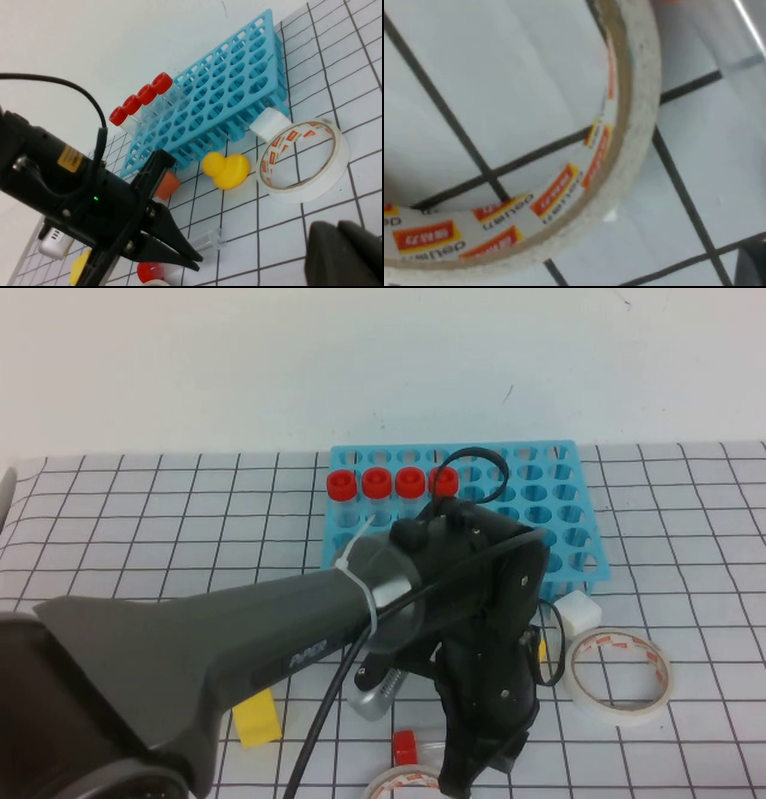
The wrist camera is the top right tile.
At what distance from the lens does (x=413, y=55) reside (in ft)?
0.39

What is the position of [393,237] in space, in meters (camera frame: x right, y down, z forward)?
(-0.042, 0.022, 0.128)

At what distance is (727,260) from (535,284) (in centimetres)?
5.2

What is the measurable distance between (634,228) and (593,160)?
3.2 cm

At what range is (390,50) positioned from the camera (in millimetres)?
117

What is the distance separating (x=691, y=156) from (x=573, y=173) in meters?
0.03

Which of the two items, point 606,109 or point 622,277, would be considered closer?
point 606,109

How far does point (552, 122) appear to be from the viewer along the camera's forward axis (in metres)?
0.13

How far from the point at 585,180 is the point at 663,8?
0.04 metres

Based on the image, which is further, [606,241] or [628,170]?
[606,241]

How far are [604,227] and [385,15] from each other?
2.82 inches

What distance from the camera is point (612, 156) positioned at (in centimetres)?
11.2

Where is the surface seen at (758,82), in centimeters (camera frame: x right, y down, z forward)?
(4.0, -1.3, 12.3)

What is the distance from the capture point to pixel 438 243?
0.13m

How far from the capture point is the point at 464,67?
11.9 cm

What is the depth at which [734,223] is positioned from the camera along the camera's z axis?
5.58 inches

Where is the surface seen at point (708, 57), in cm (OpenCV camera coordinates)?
(2.9, -1.8, 12.0)

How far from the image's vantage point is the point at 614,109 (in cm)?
11.2

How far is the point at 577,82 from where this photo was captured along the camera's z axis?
0.12 metres

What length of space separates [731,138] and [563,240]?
1.80 inches

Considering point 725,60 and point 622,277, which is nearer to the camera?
point 725,60
